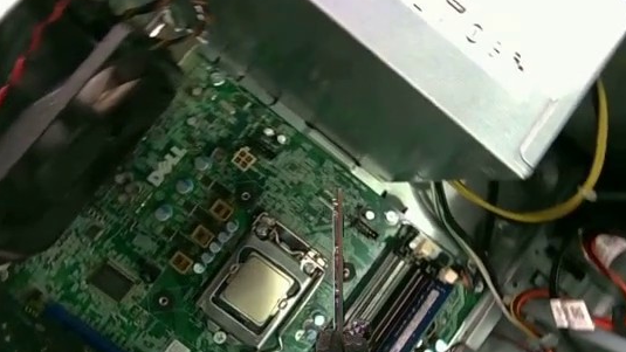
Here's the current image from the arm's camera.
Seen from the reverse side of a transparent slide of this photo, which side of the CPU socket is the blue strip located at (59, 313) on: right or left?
Right
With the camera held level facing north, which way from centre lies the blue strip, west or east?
West
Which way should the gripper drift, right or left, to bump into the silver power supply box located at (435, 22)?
Right
